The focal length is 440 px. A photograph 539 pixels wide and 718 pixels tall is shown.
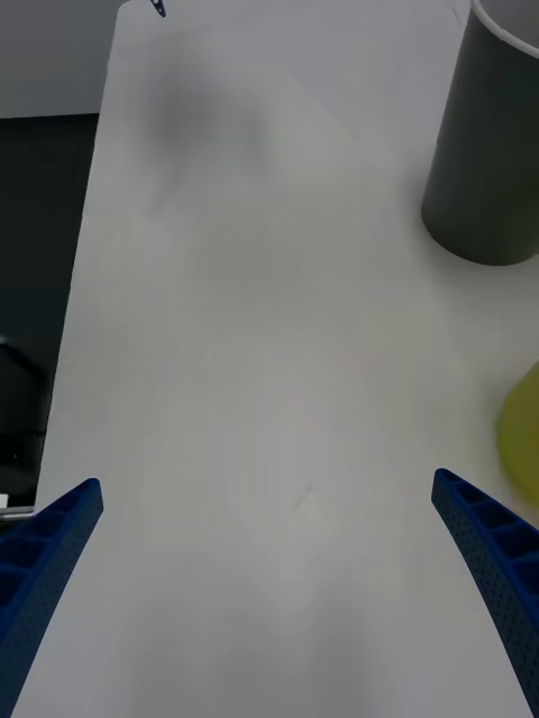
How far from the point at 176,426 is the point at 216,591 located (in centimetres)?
14.4

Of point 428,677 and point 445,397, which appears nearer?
point 428,677

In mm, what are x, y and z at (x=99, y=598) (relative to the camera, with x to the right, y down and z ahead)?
(-130, 185, 342)

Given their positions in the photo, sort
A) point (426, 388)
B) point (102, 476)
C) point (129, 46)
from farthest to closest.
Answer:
point (129, 46), point (426, 388), point (102, 476)

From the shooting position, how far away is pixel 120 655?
1.066 feet

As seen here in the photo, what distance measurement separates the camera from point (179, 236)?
1.708 ft

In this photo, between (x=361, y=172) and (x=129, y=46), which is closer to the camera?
(x=361, y=172)

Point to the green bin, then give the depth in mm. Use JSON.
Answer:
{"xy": [522, 438], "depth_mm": 374}

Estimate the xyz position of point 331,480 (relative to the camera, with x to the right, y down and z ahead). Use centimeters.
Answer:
(6.0, 10.6, 39.4)

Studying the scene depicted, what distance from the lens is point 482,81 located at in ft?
1.184

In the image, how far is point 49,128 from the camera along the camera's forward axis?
1.791 metres

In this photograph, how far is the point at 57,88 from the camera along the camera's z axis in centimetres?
156.2

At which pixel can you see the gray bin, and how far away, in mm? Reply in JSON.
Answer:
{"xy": [489, 147], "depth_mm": 390}

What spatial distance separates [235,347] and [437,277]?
249 millimetres

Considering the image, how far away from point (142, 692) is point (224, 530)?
0.410 feet

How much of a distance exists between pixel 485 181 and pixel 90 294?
1.371ft

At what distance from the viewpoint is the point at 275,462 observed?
399mm

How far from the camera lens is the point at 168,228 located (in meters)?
0.526

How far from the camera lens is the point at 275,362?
1.464 ft
